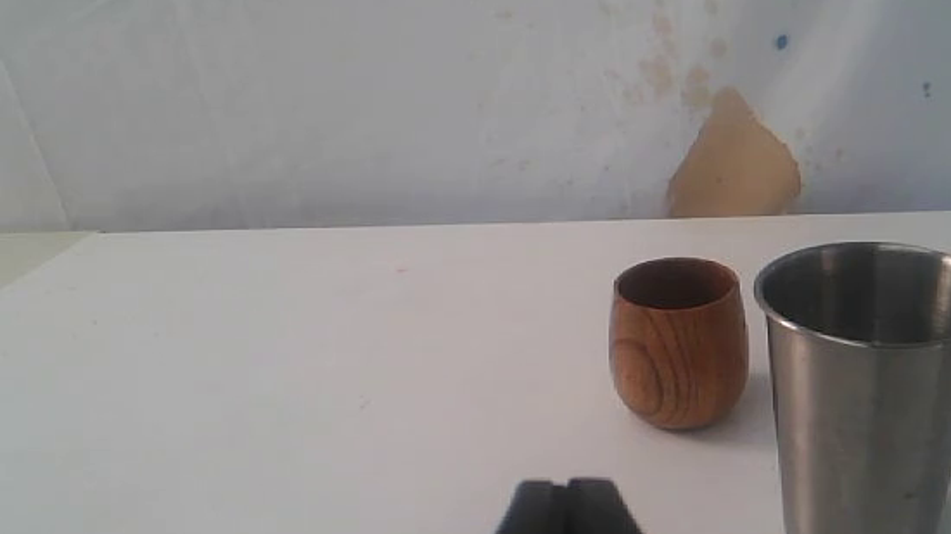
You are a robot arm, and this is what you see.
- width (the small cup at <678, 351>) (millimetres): 67
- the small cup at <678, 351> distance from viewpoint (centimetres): 40.5
